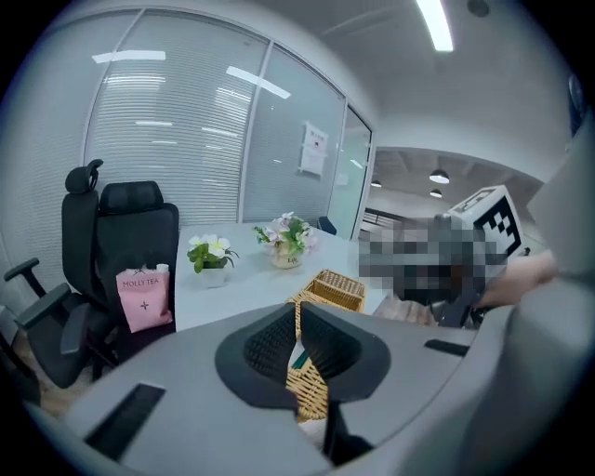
By my estimate, pixel [354, 210] is 230.5 centimeters from the camera.
The z-distance from the camera to pixel [324, 238] is 98.9 centimeters.
As the crow flies, the box near [337, 290] to pixel [246, 196] is 96.8 centimeters.
Given pixel [246, 196] and the box near [337, 290], the farther one from the lens is pixel [246, 196].
The depth of pixel [181, 329] is 20.4 centimeters.
Comparing how far pixel [185, 186] and pixel [380, 180] are from the camera, the farther is pixel [380, 180].
The distance between the lens and pixel [320, 160] is 137.8 centimeters.
